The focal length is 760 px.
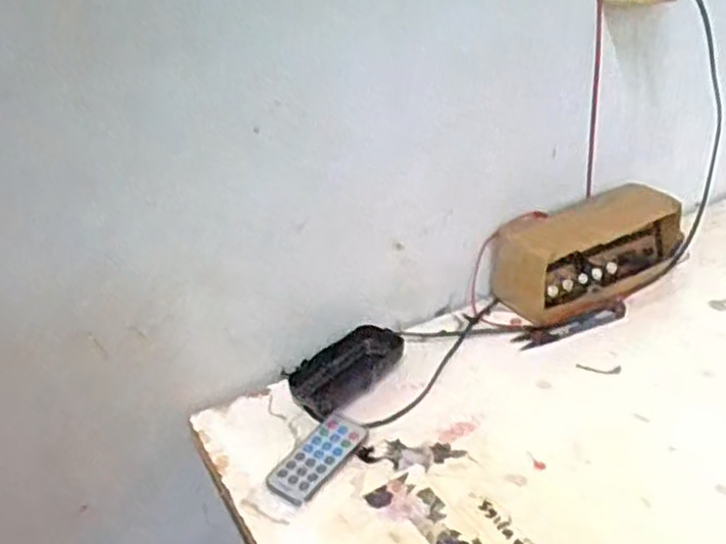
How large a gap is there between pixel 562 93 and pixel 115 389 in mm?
469

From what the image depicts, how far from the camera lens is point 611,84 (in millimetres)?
726

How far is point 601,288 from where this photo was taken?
0.722 metres

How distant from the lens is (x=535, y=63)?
0.676 m

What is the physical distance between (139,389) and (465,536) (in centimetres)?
28.0

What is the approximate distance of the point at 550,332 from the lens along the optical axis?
692 millimetres

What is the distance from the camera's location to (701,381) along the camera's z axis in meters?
0.617

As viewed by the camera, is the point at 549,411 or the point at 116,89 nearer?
the point at 116,89

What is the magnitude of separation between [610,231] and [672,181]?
0.159 metres

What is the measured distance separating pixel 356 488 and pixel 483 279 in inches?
10.44

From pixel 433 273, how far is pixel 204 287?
0.221 meters

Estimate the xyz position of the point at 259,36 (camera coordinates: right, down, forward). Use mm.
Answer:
(-73, -165, 533)

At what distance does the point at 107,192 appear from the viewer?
52.9 cm

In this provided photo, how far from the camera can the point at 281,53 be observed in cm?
54.8

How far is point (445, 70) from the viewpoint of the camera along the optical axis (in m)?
0.637

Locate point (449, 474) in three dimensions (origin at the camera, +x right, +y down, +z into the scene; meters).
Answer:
(0.063, 0.149, 0.560)

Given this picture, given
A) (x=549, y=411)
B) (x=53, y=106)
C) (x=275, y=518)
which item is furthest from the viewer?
(x=549, y=411)

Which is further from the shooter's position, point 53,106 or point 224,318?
point 224,318

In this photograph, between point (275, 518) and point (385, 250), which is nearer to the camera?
point (275, 518)

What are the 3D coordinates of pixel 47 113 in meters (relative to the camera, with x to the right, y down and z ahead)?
(-0.191, -0.096, 0.460)

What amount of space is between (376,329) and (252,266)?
0.132 m

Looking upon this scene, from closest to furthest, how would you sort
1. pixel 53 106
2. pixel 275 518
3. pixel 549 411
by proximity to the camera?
pixel 53 106 < pixel 275 518 < pixel 549 411

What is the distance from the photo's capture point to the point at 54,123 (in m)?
0.468
